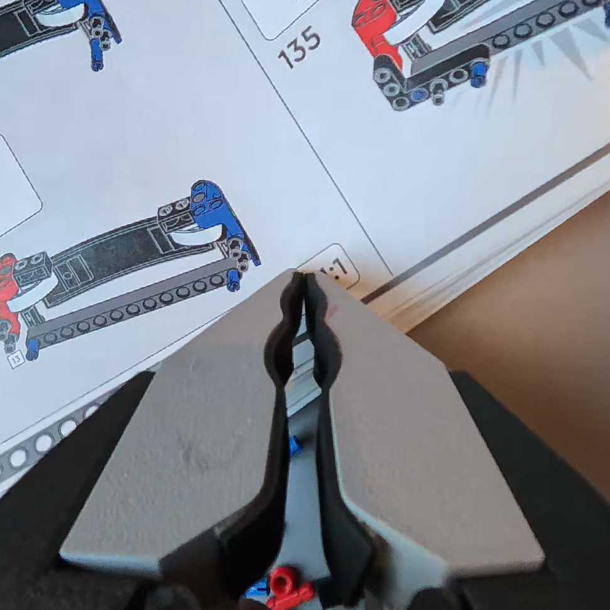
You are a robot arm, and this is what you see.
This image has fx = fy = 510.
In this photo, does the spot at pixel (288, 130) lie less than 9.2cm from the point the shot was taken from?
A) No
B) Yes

A

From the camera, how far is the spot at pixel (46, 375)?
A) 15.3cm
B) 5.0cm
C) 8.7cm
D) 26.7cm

A

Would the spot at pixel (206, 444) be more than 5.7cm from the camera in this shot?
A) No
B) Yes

B

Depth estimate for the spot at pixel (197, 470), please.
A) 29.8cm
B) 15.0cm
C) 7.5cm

C

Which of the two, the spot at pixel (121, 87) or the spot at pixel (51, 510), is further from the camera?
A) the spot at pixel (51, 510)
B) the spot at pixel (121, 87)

B

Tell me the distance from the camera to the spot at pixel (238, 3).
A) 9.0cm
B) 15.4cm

B

